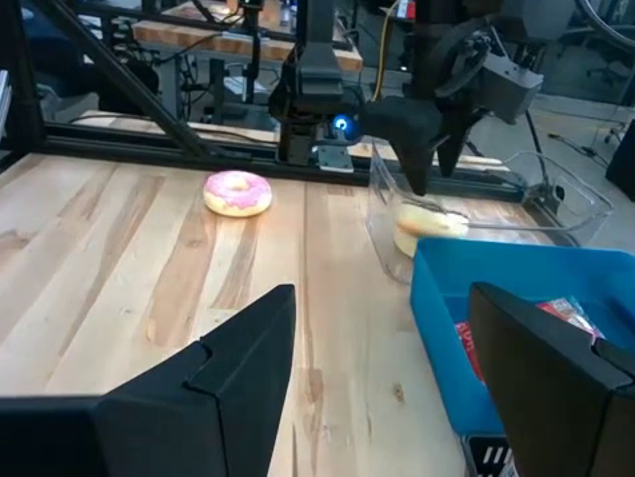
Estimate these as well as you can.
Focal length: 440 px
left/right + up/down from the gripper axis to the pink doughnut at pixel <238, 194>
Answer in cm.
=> 15 centimeters to the left, then 8 centimeters down.
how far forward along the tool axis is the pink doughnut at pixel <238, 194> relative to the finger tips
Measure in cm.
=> 41 centimeters.
